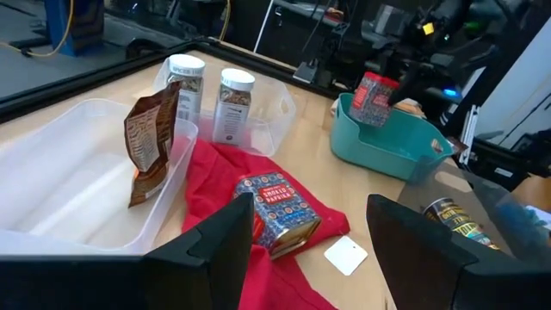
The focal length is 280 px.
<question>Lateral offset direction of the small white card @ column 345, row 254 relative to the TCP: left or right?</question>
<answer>Should be right.</answer>
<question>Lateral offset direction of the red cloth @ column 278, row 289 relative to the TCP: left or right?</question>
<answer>Should be left.</answer>
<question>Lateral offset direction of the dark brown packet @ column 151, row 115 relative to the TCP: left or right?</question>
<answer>Should be left.</answer>
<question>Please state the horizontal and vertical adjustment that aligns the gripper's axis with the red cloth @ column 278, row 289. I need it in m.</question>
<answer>Move the gripper 0.010 m left and 0.126 m down.</answer>
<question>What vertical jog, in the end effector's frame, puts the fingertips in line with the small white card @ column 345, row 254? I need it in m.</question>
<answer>Shift 0.159 m down.</answer>
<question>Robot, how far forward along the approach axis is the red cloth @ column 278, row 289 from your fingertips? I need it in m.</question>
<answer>0.083 m forward.</answer>
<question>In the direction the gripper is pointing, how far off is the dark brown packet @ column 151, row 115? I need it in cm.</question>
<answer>15.9 cm.</answer>
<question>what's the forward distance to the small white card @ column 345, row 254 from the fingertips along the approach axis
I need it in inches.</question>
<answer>6.6 in.</answer>
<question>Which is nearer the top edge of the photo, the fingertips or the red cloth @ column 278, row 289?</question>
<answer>The fingertips are nearer the top of the photo than the red cloth @ column 278, row 289.</answer>
